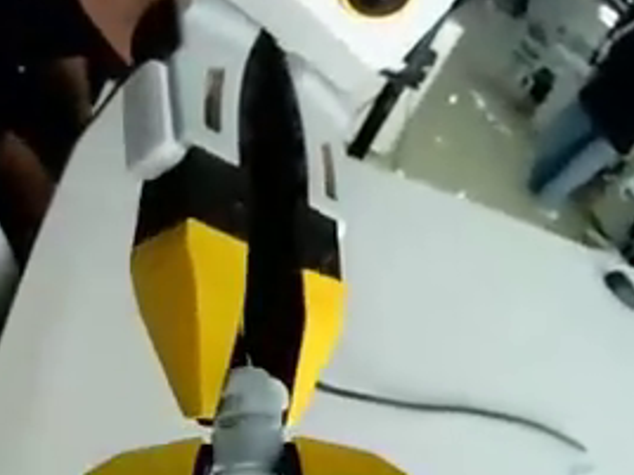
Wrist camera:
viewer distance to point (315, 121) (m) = 0.17
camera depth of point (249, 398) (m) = 0.12
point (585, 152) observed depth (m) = 2.79
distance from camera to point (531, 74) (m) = 4.09
